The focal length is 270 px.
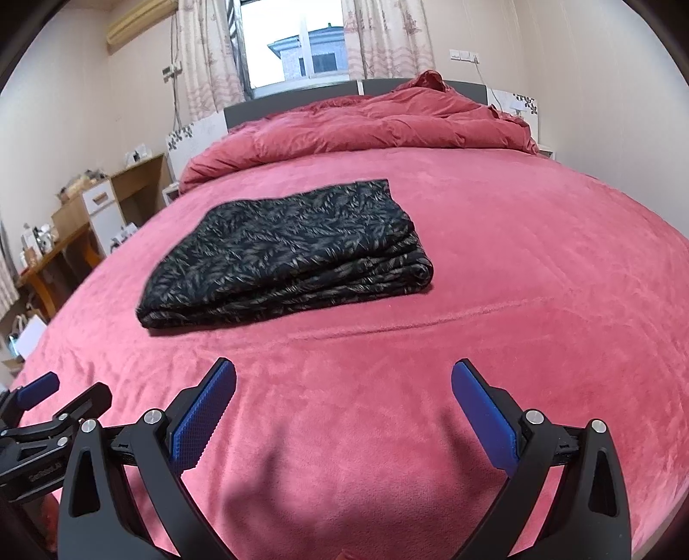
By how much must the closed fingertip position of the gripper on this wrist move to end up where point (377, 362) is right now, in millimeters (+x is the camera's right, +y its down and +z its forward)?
(22, 15, 56)

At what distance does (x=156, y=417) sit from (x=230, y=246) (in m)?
0.23

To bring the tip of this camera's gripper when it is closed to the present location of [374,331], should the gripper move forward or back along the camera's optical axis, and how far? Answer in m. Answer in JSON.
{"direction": "forward", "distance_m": 0.079}

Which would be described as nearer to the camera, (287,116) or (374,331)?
(374,331)

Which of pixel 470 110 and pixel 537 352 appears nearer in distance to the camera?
pixel 537 352

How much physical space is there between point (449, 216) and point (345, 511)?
0.37m

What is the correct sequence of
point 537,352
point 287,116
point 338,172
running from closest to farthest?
point 537,352 → point 338,172 → point 287,116

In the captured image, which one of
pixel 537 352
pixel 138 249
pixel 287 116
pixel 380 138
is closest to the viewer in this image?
pixel 537 352

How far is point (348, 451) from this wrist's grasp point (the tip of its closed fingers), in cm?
5.8

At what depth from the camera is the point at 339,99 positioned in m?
1.36

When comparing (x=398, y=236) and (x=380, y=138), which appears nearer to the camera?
(x=398, y=236)

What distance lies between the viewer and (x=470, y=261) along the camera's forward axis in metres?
0.26

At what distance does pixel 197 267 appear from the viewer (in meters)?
0.24

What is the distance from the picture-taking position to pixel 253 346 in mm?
208

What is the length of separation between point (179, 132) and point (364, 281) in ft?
6.83

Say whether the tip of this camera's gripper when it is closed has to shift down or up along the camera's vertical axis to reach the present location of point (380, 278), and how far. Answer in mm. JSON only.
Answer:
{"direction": "up", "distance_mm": 46}

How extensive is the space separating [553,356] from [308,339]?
19.7 centimetres

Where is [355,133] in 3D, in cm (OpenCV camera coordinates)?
(4.2, -60.8, 90.9)

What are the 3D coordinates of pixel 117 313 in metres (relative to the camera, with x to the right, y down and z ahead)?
(-0.317, 0.033, 0.272)

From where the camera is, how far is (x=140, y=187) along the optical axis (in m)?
1.56

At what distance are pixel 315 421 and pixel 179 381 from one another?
12.3 cm

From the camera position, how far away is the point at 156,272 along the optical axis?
245 millimetres

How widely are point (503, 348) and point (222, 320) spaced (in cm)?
24.6

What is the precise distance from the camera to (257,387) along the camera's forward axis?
0.576 feet

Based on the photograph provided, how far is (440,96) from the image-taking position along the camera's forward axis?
113.3cm

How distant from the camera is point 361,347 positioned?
0.648 feet

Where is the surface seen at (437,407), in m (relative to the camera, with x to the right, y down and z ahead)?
(0.059, 0.075, 0.151)
